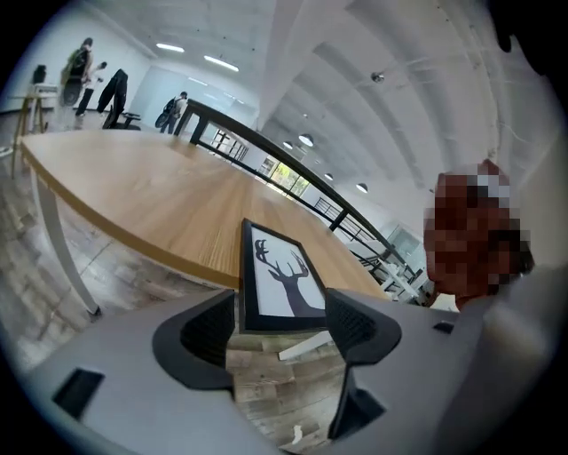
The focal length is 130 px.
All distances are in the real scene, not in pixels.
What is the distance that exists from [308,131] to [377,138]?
10.434ft

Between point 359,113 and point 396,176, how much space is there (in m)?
2.939

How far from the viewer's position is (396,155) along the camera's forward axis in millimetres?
3363

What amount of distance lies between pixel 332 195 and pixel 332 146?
5694mm

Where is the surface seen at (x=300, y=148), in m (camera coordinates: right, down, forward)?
(0.987, -4.279, 6.879)

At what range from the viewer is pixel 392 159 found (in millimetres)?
3622

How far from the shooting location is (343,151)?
5280 millimetres

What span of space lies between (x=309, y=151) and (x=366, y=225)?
6.828 metres

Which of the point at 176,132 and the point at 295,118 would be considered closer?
the point at 176,132

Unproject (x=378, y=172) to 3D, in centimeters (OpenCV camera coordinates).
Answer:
(415.7, -229.2, 490.9)

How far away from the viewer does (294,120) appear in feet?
16.866

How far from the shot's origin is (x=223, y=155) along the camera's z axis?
0.818m

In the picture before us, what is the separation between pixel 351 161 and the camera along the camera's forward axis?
219.13 inches

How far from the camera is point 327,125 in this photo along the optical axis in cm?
428.5

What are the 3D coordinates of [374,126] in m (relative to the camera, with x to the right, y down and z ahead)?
(2.689, -2.917, 2.979)

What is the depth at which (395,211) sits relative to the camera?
4726 millimetres

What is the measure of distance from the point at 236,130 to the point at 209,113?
21.5cm

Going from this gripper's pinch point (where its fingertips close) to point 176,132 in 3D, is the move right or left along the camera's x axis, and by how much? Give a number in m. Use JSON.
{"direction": "left", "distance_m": 0.804}

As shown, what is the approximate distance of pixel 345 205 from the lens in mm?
1228

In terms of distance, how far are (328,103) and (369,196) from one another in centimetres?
456.6

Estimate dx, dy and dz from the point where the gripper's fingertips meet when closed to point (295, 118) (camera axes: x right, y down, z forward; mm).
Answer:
(536, -4740, 4868)
